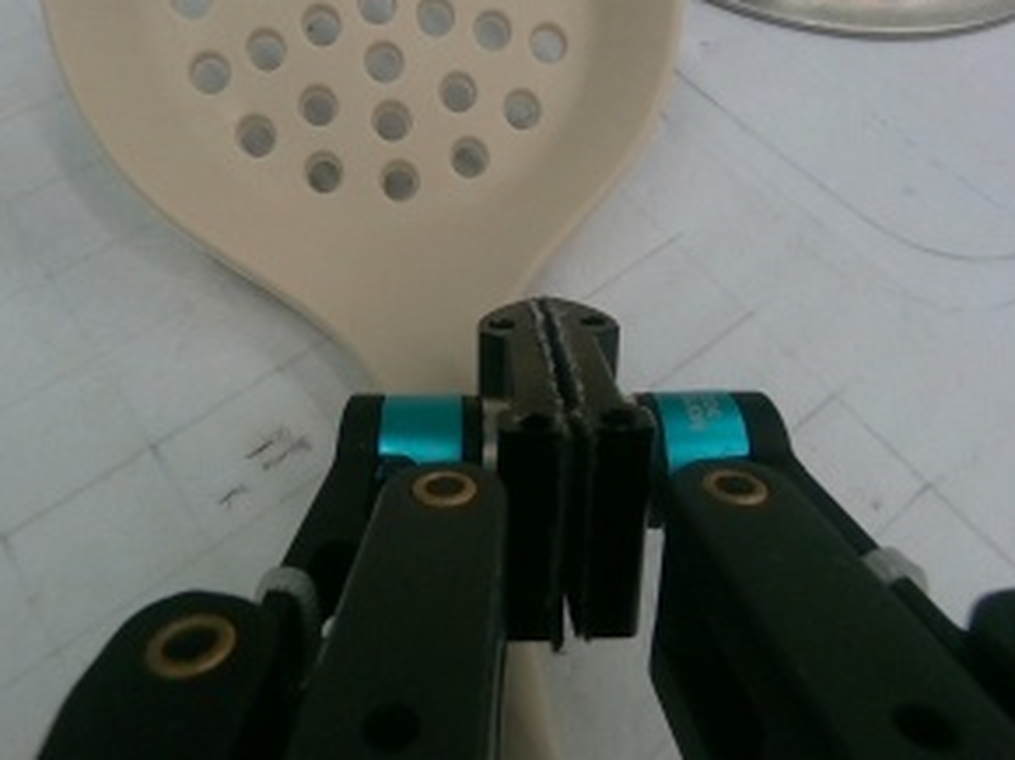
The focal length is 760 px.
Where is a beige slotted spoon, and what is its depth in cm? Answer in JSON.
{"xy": [365, 85], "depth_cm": 11.7}
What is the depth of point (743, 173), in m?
0.148
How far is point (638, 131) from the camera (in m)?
0.113
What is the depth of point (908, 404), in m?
0.126
